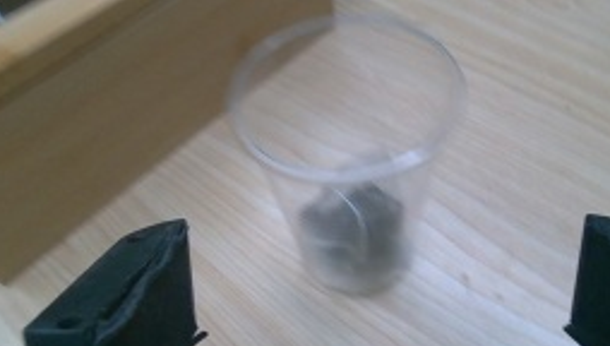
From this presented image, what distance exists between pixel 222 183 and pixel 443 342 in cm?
12.8

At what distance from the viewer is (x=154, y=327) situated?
79 millimetres

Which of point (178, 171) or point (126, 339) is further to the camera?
point (178, 171)

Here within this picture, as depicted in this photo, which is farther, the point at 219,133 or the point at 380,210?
the point at 219,133

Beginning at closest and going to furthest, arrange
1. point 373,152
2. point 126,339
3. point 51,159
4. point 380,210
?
point 126,339
point 380,210
point 51,159
point 373,152

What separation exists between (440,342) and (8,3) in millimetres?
250

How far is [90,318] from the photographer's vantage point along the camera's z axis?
0.216 feet

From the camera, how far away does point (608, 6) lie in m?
0.314

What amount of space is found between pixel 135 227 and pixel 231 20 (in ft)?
0.362

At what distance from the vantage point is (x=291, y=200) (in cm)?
17.3

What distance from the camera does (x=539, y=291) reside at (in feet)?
0.678

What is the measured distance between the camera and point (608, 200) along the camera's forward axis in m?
0.229

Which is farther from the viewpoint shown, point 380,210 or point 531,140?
point 531,140

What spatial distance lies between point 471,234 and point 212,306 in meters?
0.117

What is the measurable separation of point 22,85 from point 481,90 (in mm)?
215

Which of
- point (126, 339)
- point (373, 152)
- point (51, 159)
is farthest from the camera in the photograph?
point (373, 152)

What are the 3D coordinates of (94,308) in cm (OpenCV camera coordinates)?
(-2.7, 1.8, 6.8)

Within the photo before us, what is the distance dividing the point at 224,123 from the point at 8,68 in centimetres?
11.2

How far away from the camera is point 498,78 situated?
11.24 inches

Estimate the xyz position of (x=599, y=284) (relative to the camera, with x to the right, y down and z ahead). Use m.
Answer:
(0.050, 0.019, 0.085)

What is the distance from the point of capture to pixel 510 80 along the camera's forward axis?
28.4cm

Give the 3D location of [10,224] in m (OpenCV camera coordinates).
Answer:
(-0.123, 0.022, 0.225)

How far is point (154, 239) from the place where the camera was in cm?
9.0
